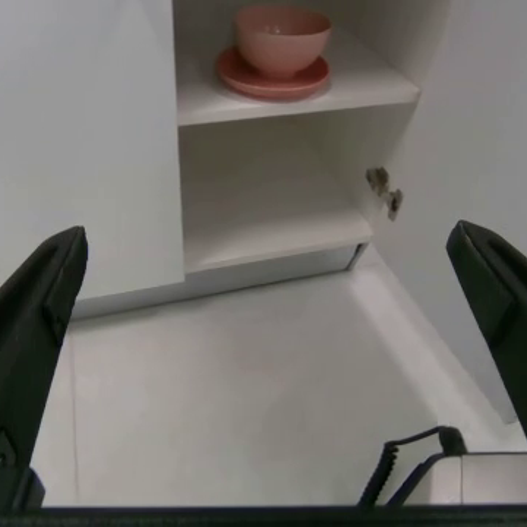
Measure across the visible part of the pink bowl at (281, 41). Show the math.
True span ≈ 12.6 cm
Endpoints: (237, 41), (327, 41)
Span in pixels = 327 - 237 = 90 px
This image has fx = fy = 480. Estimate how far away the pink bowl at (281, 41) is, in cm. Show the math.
Depth = focal length · true span / span in pixels = 480 · 12.6 / 90 = 67.2 cm
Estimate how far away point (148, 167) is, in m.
0.662
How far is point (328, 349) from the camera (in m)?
0.870
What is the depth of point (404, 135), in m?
0.773
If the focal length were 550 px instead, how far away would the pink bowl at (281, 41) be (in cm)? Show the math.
Depth = focal length · true span / span in pixels = 550 · 12.6 / 90 = 77.0 cm
